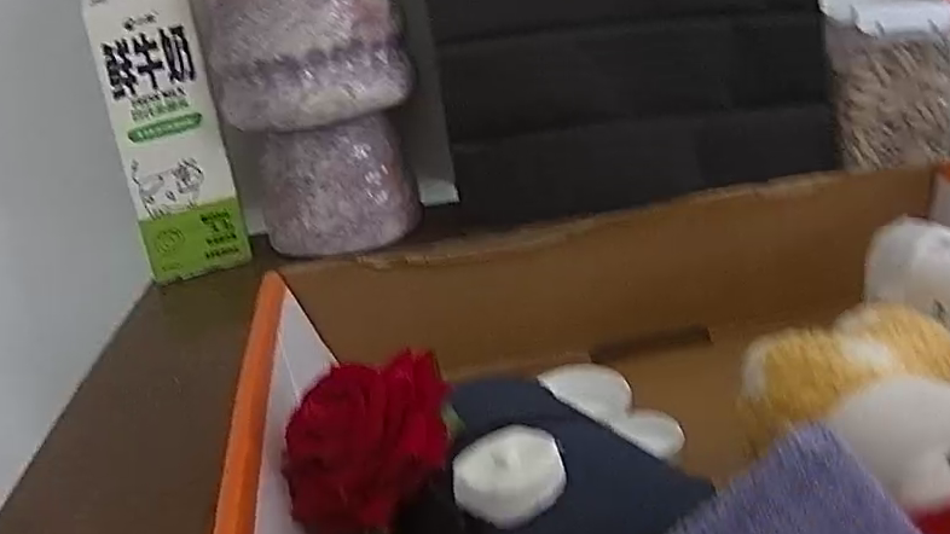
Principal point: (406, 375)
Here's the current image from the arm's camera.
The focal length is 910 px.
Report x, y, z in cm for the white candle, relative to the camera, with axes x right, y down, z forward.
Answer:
(2.9, 3.0, 22.7)
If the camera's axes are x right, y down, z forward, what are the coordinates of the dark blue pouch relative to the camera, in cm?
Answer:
(4.8, 3.8, 22.4)
